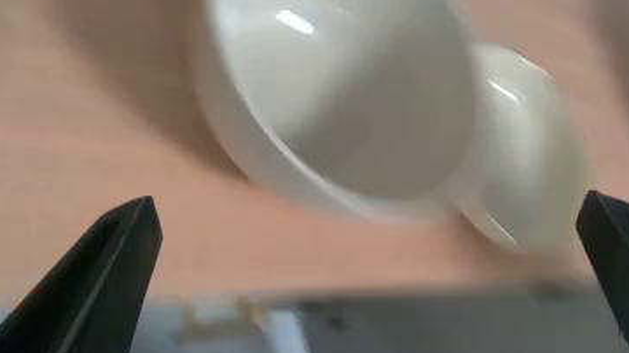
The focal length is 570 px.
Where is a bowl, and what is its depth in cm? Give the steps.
Location: (525, 207)
Endpoints: (521, 251), (537, 66)
Span in the image = √((537 − 521)² + (251 − 66)²) = 186 px
Real span ≈ 13.3 cm
Distance from the camera = focal length × real span ÷ span in the image = 570 × 13.3 ÷ 186 = 40.8 cm
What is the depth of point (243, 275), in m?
0.26
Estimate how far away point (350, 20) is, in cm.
28.4
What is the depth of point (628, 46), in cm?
62.7
